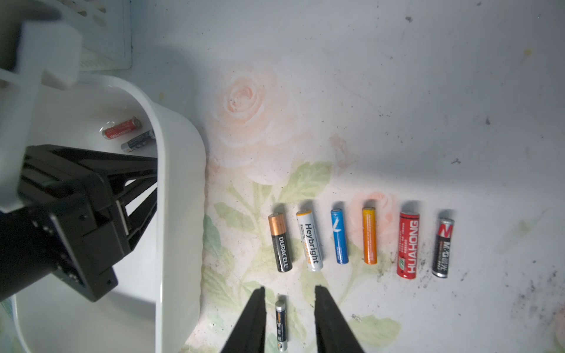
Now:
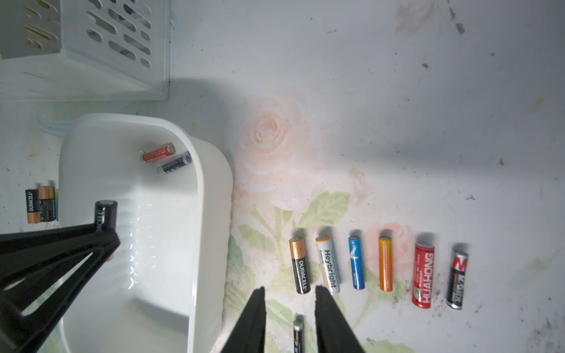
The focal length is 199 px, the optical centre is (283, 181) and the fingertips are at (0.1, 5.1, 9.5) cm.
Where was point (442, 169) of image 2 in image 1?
[426, 132]
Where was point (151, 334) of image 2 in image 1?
[121, 326]
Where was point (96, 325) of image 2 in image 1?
[55, 319]
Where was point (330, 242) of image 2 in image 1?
[311, 216]
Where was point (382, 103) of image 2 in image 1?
[364, 62]
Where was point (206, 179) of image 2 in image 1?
[168, 148]
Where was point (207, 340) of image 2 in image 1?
[183, 327]
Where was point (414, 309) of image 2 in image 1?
[399, 281]
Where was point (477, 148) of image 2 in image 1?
[463, 108]
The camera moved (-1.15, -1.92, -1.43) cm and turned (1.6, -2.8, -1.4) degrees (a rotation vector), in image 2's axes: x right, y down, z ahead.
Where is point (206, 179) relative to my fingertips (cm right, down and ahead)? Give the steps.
In image 1: (168, 148)
Lens distortion: small
Without the rotation = (168, 148) rotated by (-1.6, 2.8, 1.4) degrees = (182, 152)
Parallax in y = 152 - 179 = -27 px
Pixels from centre = 152 - 181 = -29 px
Depth = (focal length * move down - pixels from centre * move ahead) / parallax = (199 * (-1.92) - (-29) * (-1.43)) / (-27) = (-382.08 - 41.47) / (-27) = -423.55 / (-27) = 15.7 cm
Right of the camera = (x - centre x) * depth / focal length = (206 - 283) * 15.7 / 199 = -6.1 cm
Down from the camera = (y - centre y) * depth / focal length = (179 - 181) * 15.7 / 199 = -0.2 cm
From the fingertips = (right, down, depth) - fingertips = (-6.1, -0.2, 15.7) - (0.1, 5.1, 9.5) = (-6.2, -5.3, 6.2) cm
If I closed now, would that point be between the fingertips? no
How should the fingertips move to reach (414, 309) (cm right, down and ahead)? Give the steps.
In image 1: (399, 281)
Lens distortion: small, but non-square pixels can throw off triangulation
Depth by eye ~ 17.5 cm
Right of the camera ~ 11.5 cm
Down from the camera ~ 10.6 cm
From the fingertips = (right, down, depth) - fingertips = (11.5, 10.6, 17.5) - (0.1, 5.1, 9.5) = (11.4, 5.5, 8.0) cm
If I closed now, would that point be between the fingertips? no
